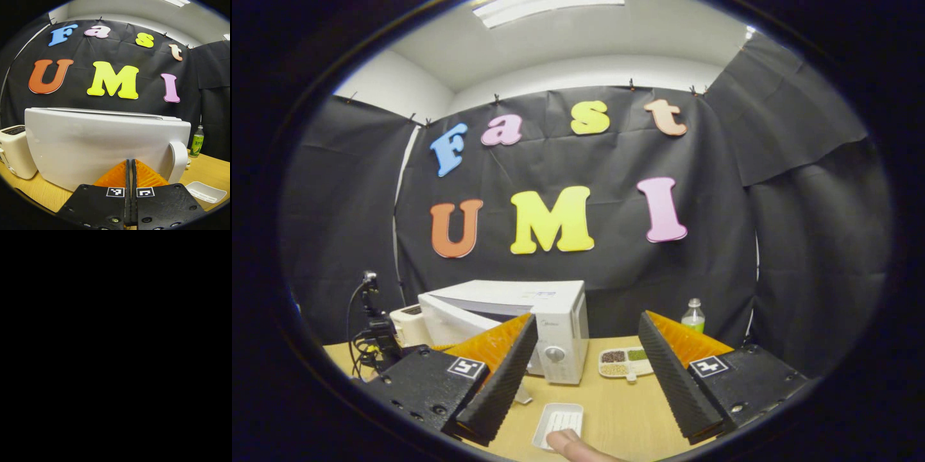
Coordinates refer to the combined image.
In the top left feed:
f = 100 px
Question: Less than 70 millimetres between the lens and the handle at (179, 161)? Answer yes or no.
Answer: no

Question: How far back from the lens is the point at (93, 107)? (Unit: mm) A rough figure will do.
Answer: 617 millimetres from the camera.

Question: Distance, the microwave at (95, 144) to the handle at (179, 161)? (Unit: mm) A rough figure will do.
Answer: It comes to 121 millimetres.

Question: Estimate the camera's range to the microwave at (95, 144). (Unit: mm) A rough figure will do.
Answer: That's 131 millimetres.

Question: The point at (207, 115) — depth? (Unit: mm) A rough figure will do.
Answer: Somewhere near 674 millimetres.

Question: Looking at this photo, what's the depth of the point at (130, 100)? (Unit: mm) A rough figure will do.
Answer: The camera is 670 millimetres from the point at (130, 100).

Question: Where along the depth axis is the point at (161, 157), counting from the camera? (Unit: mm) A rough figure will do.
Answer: Maybe 136 millimetres.

